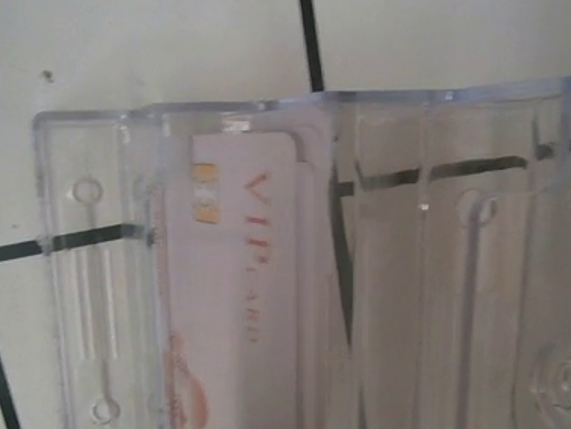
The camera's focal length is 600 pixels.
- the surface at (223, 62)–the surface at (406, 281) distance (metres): 0.081
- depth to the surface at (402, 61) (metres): 0.172
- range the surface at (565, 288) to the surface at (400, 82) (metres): 0.086
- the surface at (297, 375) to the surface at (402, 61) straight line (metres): 0.110
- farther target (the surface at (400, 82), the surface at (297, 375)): surface at (400, 82)
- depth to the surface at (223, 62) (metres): 0.161
